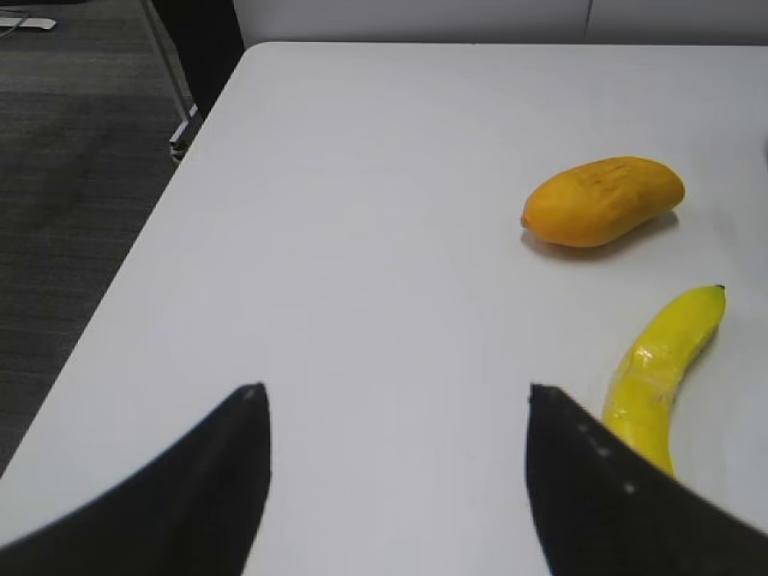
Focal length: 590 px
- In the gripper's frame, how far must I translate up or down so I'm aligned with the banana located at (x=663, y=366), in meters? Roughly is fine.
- It's 0.09 m down.
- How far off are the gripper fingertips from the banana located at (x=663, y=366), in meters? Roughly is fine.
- Around 0.25 m, I'd say.
